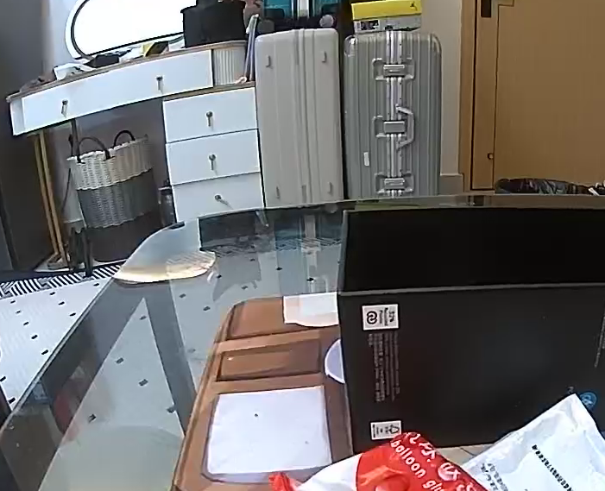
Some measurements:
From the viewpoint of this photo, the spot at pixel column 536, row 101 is 2.306 metres away.
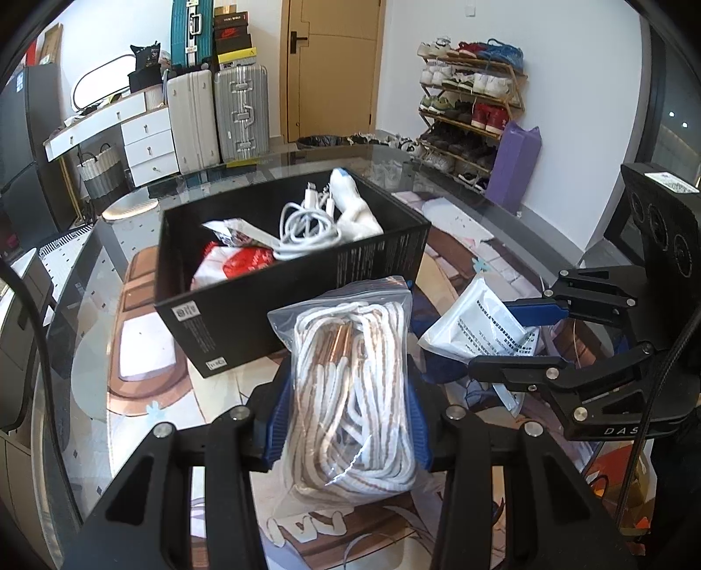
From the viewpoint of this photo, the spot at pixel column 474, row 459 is 0.057 metres away.
